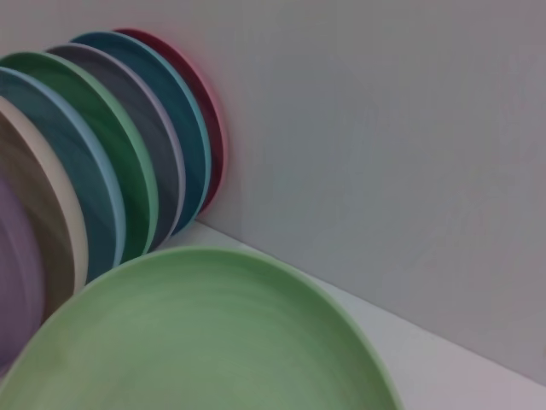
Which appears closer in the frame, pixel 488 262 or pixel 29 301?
pixel 29 301

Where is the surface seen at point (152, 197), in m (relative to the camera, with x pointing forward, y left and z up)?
(0.388, 0.095, 0.006)

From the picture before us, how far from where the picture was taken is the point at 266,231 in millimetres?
521

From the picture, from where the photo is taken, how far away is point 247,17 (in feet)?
1.390

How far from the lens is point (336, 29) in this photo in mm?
393

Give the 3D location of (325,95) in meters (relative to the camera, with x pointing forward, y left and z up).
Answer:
(0.421, -0.038, 0.090)

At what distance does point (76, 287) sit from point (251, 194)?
0.681ft

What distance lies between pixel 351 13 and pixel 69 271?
26.8 centimetres

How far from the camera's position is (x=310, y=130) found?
0.443 metres

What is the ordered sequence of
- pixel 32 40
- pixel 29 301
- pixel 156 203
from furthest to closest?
1. pixel 32 40
2. pixel 156 203
3. pixel 29 301

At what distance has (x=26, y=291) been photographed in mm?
306

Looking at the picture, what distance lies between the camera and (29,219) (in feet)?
1.061

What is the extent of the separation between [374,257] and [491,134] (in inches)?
5.96

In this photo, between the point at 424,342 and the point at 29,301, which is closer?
the point at 29,301

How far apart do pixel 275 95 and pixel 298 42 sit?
51mm

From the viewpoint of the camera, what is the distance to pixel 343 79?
40.8 centimetres

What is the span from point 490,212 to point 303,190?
6.29 inches

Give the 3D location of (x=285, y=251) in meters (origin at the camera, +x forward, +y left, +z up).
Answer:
(0.520, -0.007, -0.046)

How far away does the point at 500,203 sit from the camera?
39.4 cm

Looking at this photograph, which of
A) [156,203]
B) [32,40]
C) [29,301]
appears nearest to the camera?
[29,301]

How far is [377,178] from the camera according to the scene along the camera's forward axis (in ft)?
1.420

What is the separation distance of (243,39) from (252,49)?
1.0 centimetres
